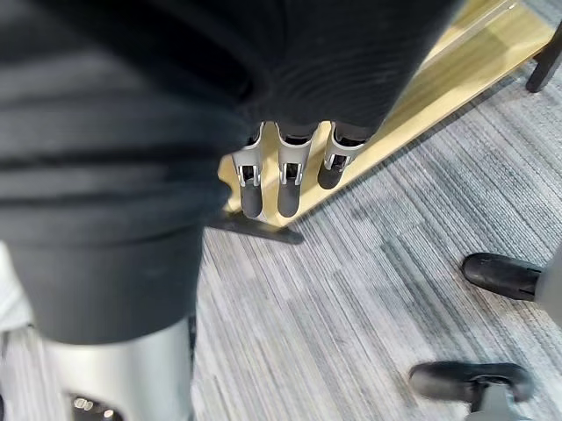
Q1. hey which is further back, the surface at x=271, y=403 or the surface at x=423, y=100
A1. surface at x=271, y=403

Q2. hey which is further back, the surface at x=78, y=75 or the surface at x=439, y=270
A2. surface at x=439, y=270

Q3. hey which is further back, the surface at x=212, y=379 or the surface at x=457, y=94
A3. surface at x=212, y=379

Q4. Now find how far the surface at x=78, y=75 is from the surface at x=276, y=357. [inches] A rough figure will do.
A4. 27

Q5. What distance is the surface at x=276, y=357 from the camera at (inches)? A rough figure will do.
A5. 25

